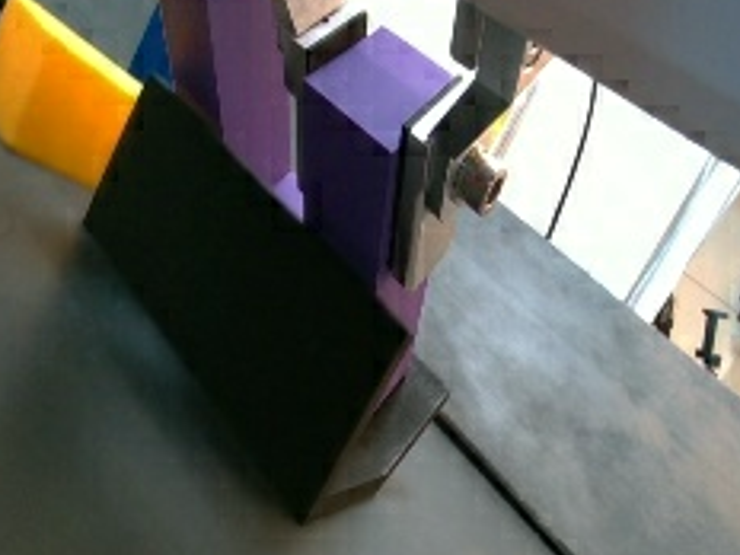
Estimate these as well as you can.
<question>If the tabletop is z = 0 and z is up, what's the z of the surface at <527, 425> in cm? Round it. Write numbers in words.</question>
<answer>four centimetres</answer>
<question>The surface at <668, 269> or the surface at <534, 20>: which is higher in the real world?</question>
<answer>the surface at <668, 269></answer>
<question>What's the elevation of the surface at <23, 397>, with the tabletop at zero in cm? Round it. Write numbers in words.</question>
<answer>zero centimetres</answer>
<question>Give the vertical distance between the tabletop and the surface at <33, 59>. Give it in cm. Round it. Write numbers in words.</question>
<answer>three centimetres</answer>
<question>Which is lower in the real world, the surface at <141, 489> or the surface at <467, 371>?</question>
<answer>the surface at <141, 489></answer>
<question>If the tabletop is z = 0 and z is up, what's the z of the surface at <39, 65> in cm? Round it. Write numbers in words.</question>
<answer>three centimetres</answer>
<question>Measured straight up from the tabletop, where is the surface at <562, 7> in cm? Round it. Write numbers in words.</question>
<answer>nine centimetres</answer>
